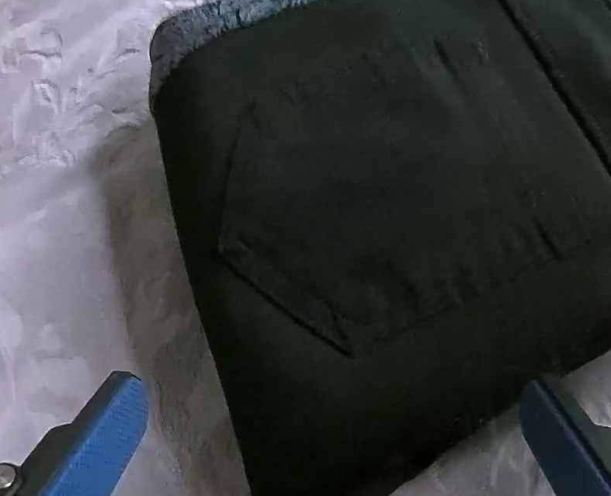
Tell me how far into the scene the pants @ <453, 209> sits, measured from the camera. Answer in inches. Round it. Reply in plain English.
About 6 inches.
If I'm looking through this camera, how far away is pixel <245, 358> (inches)? Round it. Reply in plain English.
Its depth is about 6 inches.
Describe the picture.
A folded black garment with a stitched pocket lies on a pale, textured fabric-like surface, with gripper fingers at the lower corners.
What's the depth of pixel <472, 393> in this frame (inches)? Round it. Reply in plain English.
I'd estimate 6 inches.
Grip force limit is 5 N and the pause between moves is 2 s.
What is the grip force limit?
The grip force limit is 5 N.
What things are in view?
A folded dark garment with a pocket, a pale textured surface, and two gripper fingers with blue pads.
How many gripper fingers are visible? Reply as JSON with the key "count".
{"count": 2}
